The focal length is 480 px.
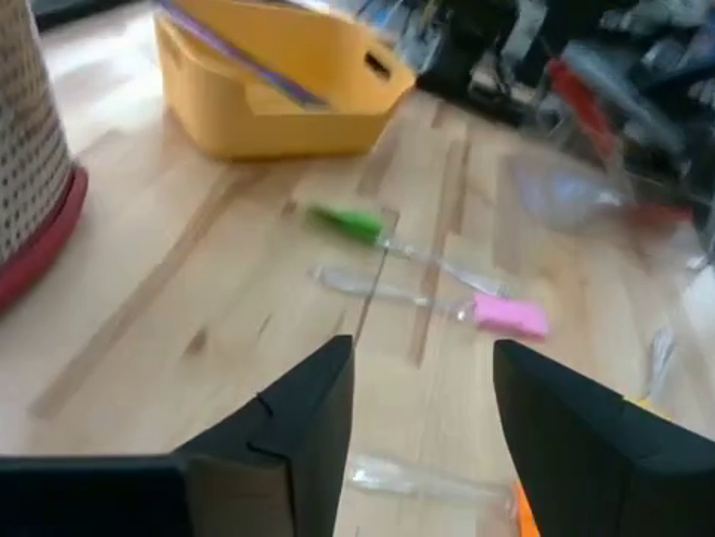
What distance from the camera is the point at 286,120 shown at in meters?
0.386

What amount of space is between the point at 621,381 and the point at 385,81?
1.127ft

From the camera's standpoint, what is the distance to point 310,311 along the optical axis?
1.013ft

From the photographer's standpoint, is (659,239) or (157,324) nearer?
(157,324)

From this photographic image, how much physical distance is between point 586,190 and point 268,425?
0.575 m

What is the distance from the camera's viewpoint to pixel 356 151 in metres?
0.457

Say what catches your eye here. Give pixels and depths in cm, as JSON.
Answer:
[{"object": "orange plastic tray", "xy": [280, 134], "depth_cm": 39.7}]

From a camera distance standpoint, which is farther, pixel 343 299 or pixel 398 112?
pixel 398 112

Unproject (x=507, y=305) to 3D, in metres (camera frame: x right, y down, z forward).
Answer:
(0.114, 0.028, 0.361)

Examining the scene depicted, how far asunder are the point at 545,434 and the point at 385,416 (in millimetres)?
201

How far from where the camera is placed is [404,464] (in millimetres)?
253

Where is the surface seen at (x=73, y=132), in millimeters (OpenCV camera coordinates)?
(-206, -99, 360)

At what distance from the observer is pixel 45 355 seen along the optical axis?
0.240 metres

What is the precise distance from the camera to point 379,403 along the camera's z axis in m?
0.275

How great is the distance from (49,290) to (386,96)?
0.330 meters

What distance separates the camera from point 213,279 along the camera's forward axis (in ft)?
0.997

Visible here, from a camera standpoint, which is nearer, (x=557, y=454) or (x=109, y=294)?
(x=557, y=454)

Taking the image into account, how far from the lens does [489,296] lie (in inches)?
14.31
